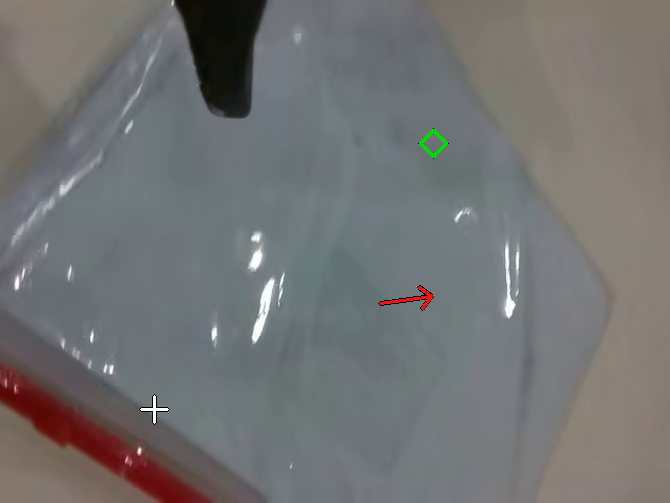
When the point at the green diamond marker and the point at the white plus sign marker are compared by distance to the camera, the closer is the point at the white plus sign marker.
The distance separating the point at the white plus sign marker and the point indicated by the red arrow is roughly 150 mm.
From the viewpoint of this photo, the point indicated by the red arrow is 327 mm away.
